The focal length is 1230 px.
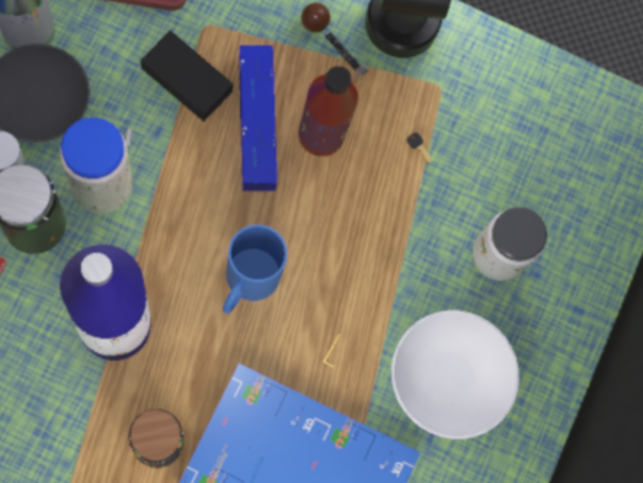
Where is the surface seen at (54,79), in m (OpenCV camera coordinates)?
(-0.344, -0.209, 1.586)

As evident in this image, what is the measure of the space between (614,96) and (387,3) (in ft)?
1.165

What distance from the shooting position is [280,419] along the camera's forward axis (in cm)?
147.7

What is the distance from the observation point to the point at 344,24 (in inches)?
65.00

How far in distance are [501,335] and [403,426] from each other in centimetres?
16.5

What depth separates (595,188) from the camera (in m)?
1.629

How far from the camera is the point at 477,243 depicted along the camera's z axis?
1.554m

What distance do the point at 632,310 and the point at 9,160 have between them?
0.809 meters

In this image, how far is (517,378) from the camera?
4.942ft

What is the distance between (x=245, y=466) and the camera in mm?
1459

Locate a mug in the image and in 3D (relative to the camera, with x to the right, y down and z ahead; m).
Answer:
(255, 262), at (-0.083, 0.027, 1.550)

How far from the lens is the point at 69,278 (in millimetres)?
1268

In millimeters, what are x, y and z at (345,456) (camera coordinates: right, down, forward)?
(29, 257, 1474)

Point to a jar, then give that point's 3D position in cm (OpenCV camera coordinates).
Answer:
(26, 208), at (-33.6, -3.7, 140.2)

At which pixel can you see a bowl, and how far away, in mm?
(37, 92), 1579 mm

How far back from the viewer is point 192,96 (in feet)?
5.146

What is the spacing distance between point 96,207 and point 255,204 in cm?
20.1
